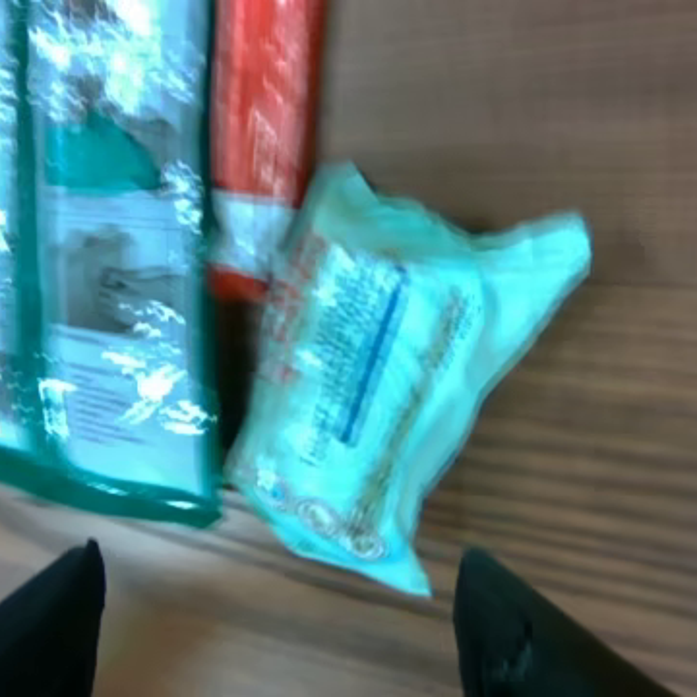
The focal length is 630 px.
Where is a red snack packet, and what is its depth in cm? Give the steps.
Position in the image: (270, 39)
Edge pixels: (213, 147), (314, 152)
Span in pixels = √((314 - 213)² + (152 - 147)²) = 101 px
Actual span ≈ 3.1 cm
Depth = focal length · actual span / span in pixels = 630 · 3.1 / 101 = 19.3 cm
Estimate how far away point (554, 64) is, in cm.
16.3
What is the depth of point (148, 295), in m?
0.204
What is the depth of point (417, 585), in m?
0.185
